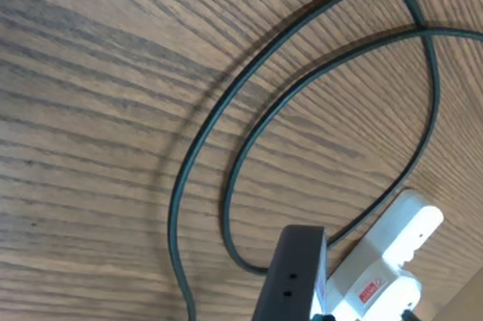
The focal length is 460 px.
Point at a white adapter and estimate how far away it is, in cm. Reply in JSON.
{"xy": [372, 289], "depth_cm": 35.5}
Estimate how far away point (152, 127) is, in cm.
19.7
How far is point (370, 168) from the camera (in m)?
0.324
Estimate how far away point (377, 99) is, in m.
0.279
